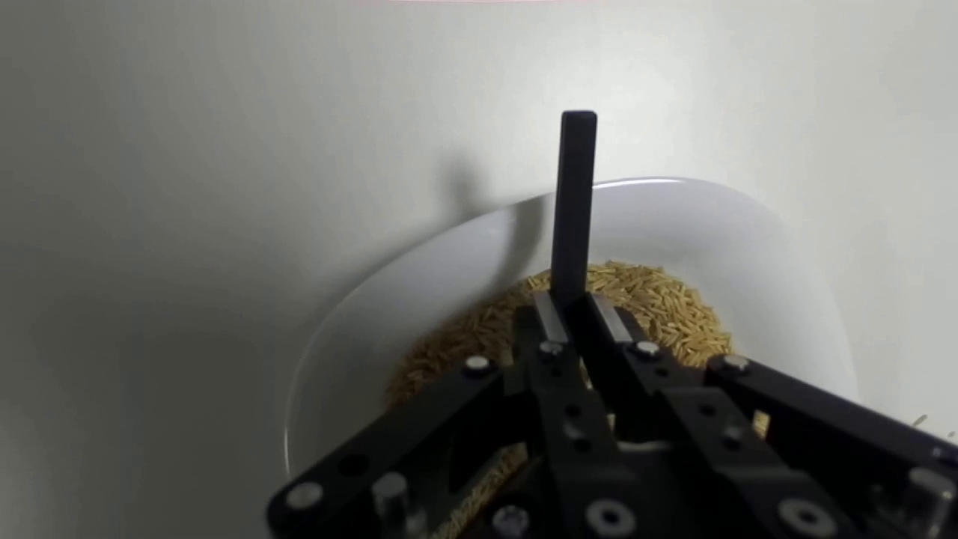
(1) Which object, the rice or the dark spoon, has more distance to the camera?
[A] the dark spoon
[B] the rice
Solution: B
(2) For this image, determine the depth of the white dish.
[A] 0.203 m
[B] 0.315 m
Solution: A
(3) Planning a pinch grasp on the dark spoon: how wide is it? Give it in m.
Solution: 0.010 m
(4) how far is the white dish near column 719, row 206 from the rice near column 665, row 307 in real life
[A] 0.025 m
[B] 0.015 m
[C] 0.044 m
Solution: C
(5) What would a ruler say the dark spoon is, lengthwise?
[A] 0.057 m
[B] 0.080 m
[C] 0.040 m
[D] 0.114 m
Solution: A
